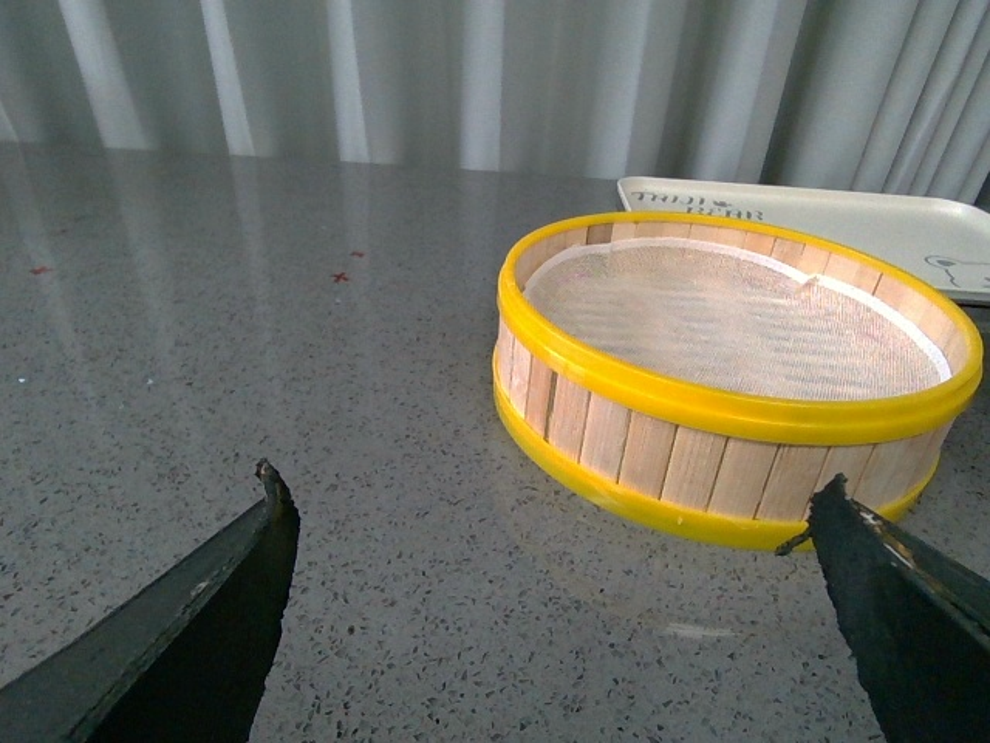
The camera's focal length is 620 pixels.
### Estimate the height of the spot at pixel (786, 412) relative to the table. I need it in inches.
~2.5 in.

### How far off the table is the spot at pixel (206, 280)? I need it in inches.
~0.0 in.

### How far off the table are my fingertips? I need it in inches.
~4.2 in.

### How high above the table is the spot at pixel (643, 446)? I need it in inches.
~1.4 in.

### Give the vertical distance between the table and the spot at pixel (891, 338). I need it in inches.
~1.4 in.

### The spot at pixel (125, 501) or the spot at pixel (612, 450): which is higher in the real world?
The spot at pixel (612, 450).

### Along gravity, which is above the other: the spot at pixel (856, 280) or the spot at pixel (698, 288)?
The spot at pixel (856, 280).

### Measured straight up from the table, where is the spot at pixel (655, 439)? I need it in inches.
~1.6 in.

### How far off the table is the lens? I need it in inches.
~7.0 in.

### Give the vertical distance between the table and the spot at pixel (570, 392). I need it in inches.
~1.8 in.

